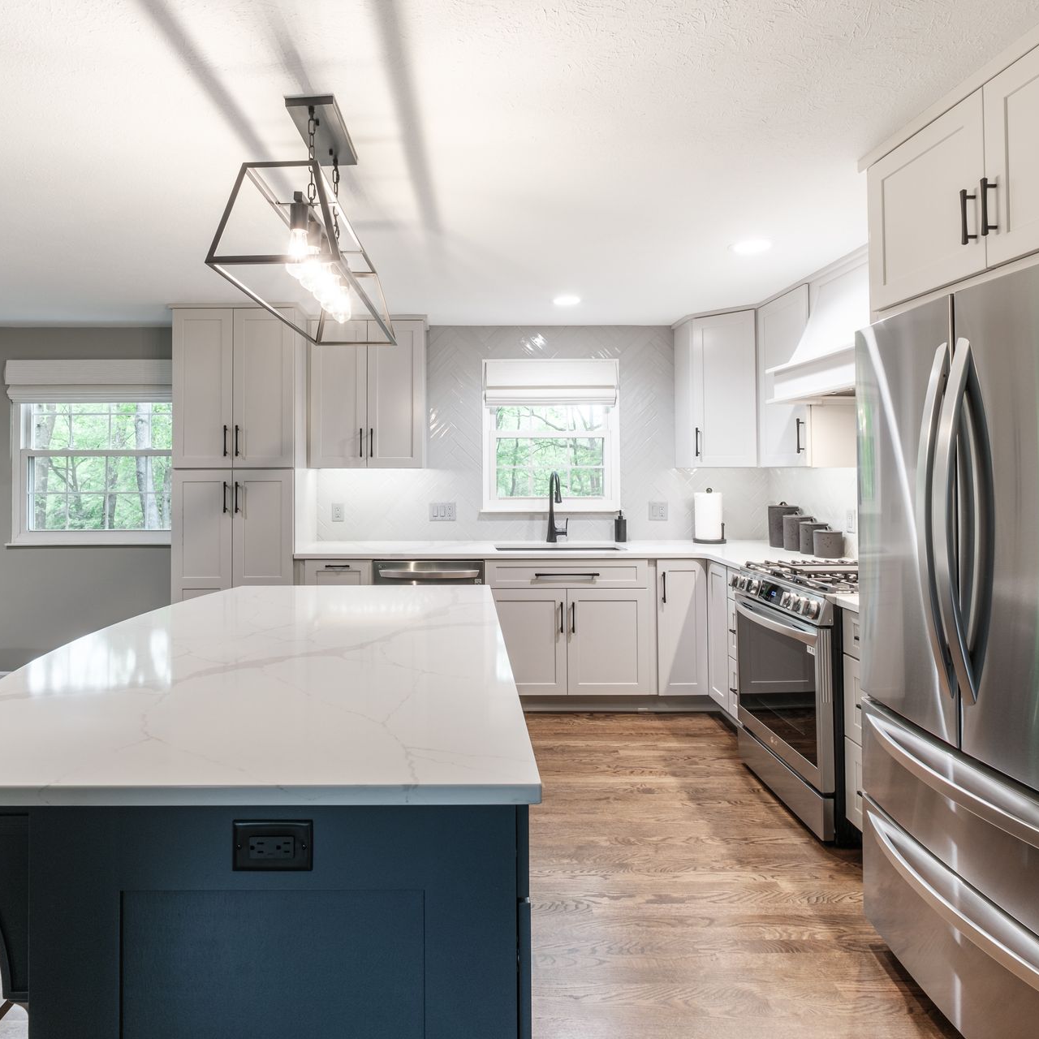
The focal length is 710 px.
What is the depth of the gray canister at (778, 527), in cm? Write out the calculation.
Edges: (782, 502), (782, 547)
Actual span ≈ 25.8 cm
Apparent span = 547 - 502 = 45 px
Depth = focal length * actual span / apparent span = 710 * 25.8 / 45 = 407.1 cm
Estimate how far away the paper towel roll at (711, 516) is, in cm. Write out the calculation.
Edges: (709, 488), (709, 543)
Actual span ≈ 34.1 cm
Apparent span = 543 - 488 = 55 px
Depth = focal length * actual span / apparent span = 710 * 34.1 / 55 = 440.2 cm
